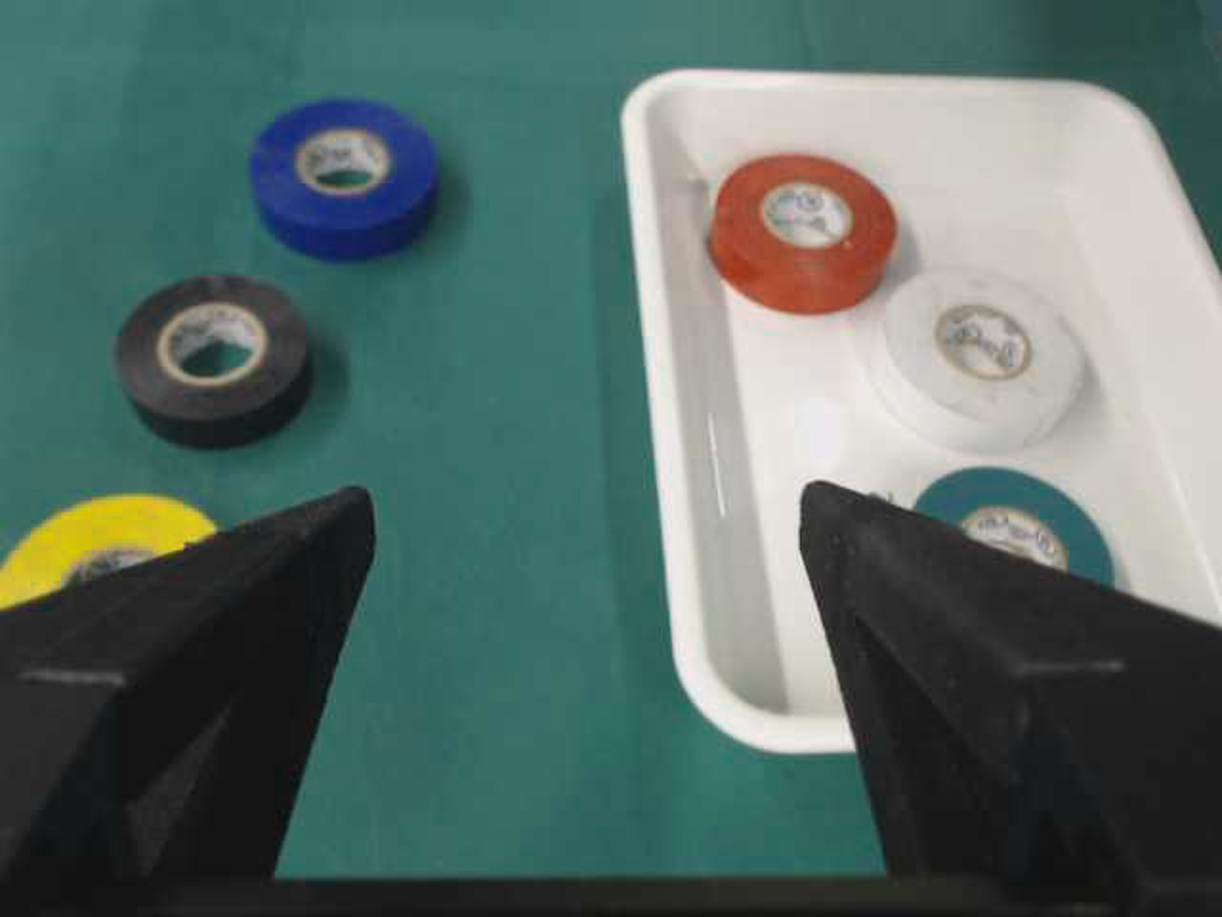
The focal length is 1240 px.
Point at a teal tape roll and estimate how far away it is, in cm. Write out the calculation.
Pixel: (1007, 511)
Edge pixels: (935, 483), (1104, 543)
Size in the image = √((1104 − 935)² + (543 − 483)²) = 179 px
Actual size ≈ 5.8 cm
Distance = focal length × actual size ÷ size in the image = 1240 × 5.8 ÷ 179 = 40.2 cm
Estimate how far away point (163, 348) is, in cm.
42.7
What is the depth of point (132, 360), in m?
0.42
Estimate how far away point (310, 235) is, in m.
0.47
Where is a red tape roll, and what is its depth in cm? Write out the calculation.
Pixel: (804, 228)
Edge pixels: (714, 212), (888, 255)
Size in the image = √((888 − 714)² + (255 − 212)²) = 179 px
Actual size ≈ 6.9 cm
Distance = focal length × actual size ÷ size in the image = 1240 × 6.9 ÷ 179 = 47.8 cm
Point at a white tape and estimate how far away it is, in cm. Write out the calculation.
Pixel: (978, 363)
Edge pixels: (882, 324), (1072, 400)
Size in the image = √((1072 − 882)² + (400 − 324)²) = 205 px
Actual size ≈ 7.3 cm
Distance = focal length × actual size ÷ size in the image = 1240 × 7.3 ÷ 205 = 44.2 cm
